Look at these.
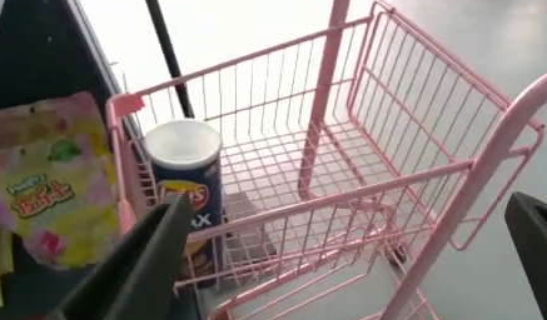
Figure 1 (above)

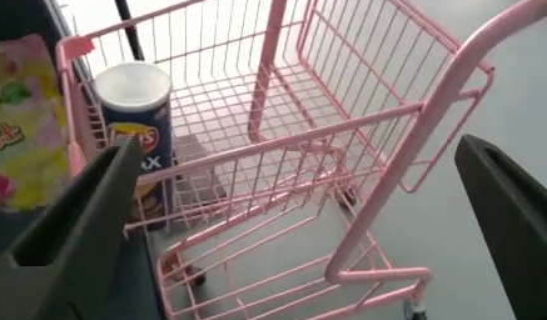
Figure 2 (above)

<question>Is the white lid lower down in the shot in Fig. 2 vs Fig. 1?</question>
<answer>No</answer>
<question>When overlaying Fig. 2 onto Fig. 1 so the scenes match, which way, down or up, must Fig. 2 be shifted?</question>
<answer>Down</answer>
